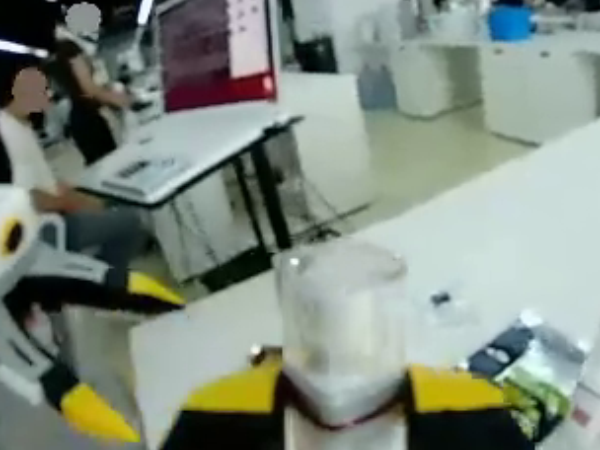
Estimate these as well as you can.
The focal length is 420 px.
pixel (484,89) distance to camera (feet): 9.2
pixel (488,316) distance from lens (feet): 1.3
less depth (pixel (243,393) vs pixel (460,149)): pixel (243,393)
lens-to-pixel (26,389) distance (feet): 0.7
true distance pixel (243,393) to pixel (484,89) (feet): 10.6
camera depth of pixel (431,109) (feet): 11.9
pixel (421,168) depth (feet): 8.8
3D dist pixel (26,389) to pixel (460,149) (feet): 10.0
